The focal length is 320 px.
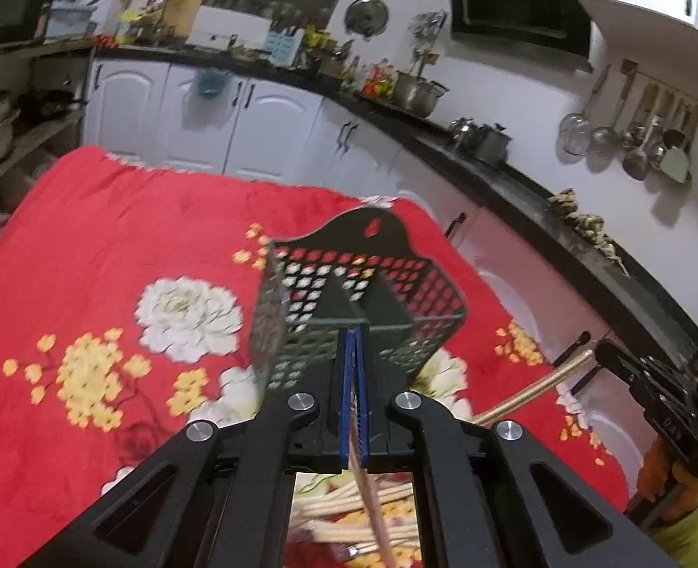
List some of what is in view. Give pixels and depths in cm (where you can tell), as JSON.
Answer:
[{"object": "red flowered cloth", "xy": [87, 253], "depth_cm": 28.2}, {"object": "black perforated utensil basket", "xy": [357, 304]}, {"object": "wooden chopstick", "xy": [372, 511]}]

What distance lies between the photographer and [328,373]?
0.311ft

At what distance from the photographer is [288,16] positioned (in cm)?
152.3

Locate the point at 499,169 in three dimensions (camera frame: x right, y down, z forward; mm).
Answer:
(639, -474, 1196)

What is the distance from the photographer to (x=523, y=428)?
0.065 m

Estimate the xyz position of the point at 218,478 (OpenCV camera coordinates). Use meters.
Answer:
(-0.030, 0.046, 0.061)

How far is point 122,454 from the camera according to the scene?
16.9 cm

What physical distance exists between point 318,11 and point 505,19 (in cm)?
127.4

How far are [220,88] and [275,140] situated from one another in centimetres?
43.5

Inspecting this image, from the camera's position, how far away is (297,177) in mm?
1747

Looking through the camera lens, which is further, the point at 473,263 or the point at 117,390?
the point at 473,263

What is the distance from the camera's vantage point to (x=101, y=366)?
209 mm

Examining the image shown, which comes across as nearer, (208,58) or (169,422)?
(169,422)

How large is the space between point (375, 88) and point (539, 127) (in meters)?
1.010

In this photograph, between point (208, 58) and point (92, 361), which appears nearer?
point (92, 361)

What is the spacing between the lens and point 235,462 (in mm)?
64

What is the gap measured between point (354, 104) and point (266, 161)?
656 millimetres

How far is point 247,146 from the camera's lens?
153.3 centimetres
